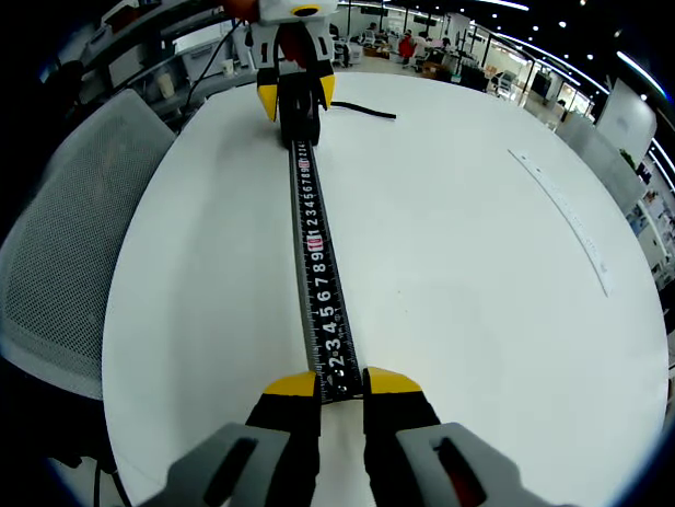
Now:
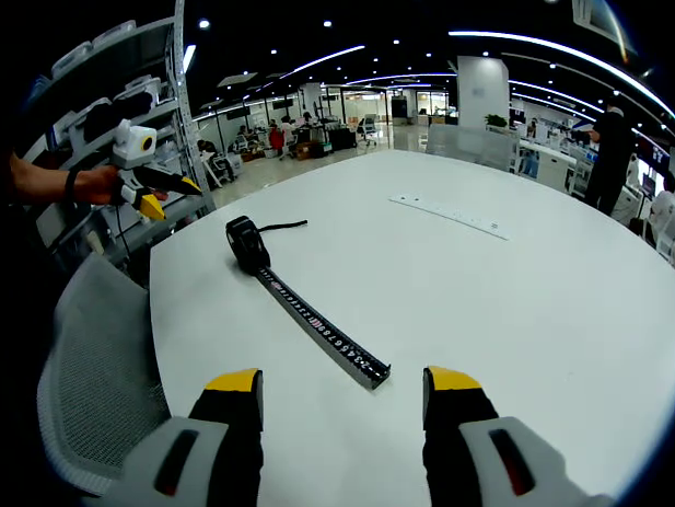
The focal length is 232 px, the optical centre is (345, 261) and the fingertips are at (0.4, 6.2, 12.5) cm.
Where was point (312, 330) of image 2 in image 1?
[301, 252]
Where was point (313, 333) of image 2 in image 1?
[300, 258]
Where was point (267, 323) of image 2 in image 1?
[260, 215]
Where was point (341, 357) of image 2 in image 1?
[310, 325]
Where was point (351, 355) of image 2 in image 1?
[328, 330]
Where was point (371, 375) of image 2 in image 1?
[332, 386]
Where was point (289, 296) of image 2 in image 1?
[309, 184]
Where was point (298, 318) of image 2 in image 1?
[296, 222]
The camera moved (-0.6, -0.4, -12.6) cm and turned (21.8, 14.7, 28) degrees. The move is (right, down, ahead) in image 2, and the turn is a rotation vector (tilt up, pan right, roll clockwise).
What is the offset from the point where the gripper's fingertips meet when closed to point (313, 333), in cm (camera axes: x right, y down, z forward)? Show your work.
In image 1: (300, 258)
Lens distortion: small
With the camera's turn undone = (300, 258) rotated by (-21.8, -14.7, -28) degrees = (256, 394)
Parallax in y = 394 - 333 = 61 px
Pixels from centre = 394 - 261 = 133 px
Depth = (focal length * move down - pixels from centre * move ahead) / parallax = (232 * (-0.4) - 133 * (-12.6)) / 61 = (-92.8 - (-1675.8)) / 61 = 1583 / 61 = 26.0 cm
Right of the camera: about -3.7 cm
Down from the camera: about 8.4 cm
Offset = (right, down, depth) - fingertips = (-3.7, 8.4, 26.0) - (0.4, 6.2, 12.5) = (-4.1, 2.2, 13.5) cm
Would the fingertips close on that exact spot? no
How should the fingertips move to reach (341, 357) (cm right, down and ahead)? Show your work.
In image 1: (310, 325)
Lens distortion: small
With the camera's turn undone = (310, 325) rotated by (-21.8, -14.7, -28) degrees = (303, 472)
Parallax in y = 472 - 357 = 115 px
Pixels from centre = 472 - 261 = 211 px
Depth = (focal length * move down - pixels from centre * move ahead) / parallax = (232 * (-0.4) - 211 * (-12.6)) / 115 = (-92.8 - (-2658.6)) / 115 = 2565.8 / 115 = 22.3 cm
Right of the camera: about -0.4 cm
Down from the camera: about 9.8 cm
Offset = (right, down, depth) - fingertips = (-0.4, 9.8, 22.3) - (0.4, 6.2, 12.5) = (-0.8, 3.6, 9.8) cm
Would the fingertips close on that exact spot? no
